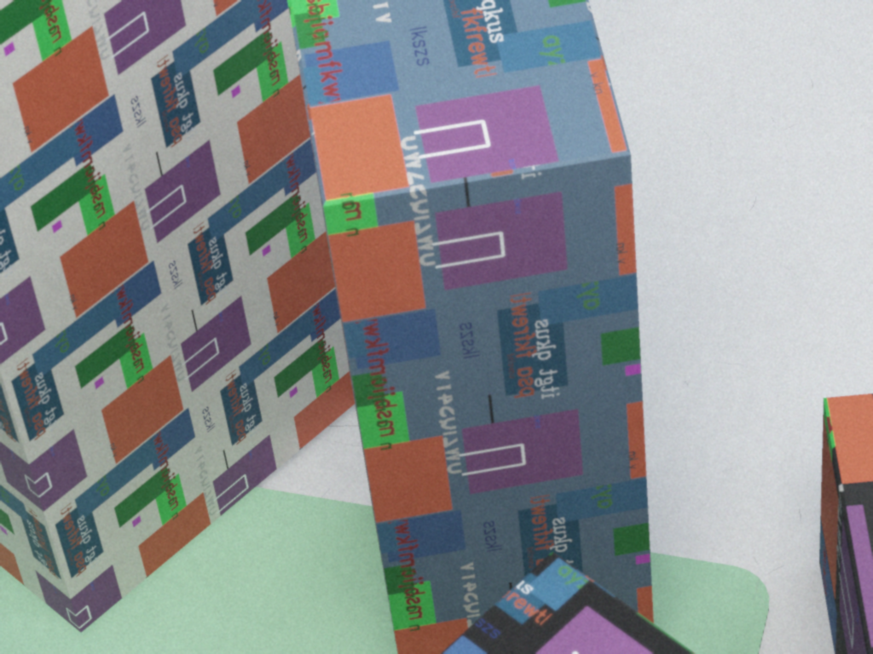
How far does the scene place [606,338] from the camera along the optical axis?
2.207 ft

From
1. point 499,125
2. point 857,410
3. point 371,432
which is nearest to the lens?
point 499,125

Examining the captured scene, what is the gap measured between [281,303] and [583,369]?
13.0 centimetres

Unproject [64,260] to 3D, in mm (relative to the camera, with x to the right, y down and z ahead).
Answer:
(-90, -16, 706)

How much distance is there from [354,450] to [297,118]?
12.1cm

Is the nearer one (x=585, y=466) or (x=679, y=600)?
(x=585, y=466)

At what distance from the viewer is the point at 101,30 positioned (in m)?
0.67

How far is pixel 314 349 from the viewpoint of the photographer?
0.81 meters

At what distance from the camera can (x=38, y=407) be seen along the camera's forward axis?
0.73 meters

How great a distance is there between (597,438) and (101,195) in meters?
0.13

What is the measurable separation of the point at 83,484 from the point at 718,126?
0.25 metres

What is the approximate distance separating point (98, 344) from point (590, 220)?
15.2 centimetres

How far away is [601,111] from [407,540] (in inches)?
5.34

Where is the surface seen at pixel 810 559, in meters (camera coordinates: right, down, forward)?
(0.101, 0.063, 0.793)

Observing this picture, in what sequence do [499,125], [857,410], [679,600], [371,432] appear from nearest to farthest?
[499,125], [371,432], [857,410], [679,600]

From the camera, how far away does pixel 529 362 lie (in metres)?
0.68

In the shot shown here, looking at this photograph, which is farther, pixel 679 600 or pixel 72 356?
pixel 679 600

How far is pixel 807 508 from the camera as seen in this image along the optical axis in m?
0.80

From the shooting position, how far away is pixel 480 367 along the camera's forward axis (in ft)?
2.21

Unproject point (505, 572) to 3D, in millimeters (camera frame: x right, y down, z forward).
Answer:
(17, 62, 735)

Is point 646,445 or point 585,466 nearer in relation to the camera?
point 585,466

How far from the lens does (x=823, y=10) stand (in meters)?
0.93

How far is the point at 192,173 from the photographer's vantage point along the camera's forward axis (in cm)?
72.6
